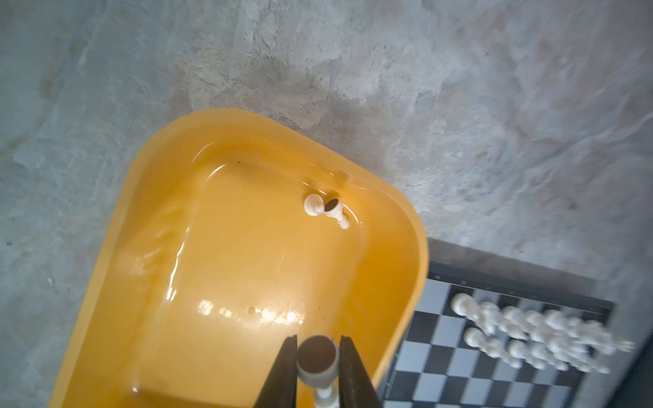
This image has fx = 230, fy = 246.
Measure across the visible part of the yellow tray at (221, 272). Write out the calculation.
Physical span: about 16.4 cm
Edges: (103, 243), (397, 344)
Span in pixels = sqrt((397 - 103)^2 + (344 - 243)^2) = 311 px
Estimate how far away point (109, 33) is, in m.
0.143
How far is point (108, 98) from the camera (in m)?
0.148
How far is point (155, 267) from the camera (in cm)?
15.9
